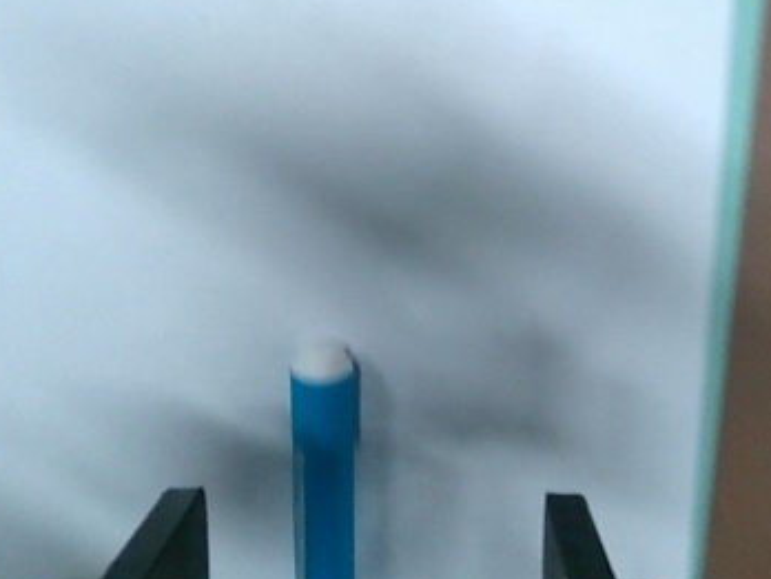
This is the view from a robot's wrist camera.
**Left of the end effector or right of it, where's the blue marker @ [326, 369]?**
I'd say left.

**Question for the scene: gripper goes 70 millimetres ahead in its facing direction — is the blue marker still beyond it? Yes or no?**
no

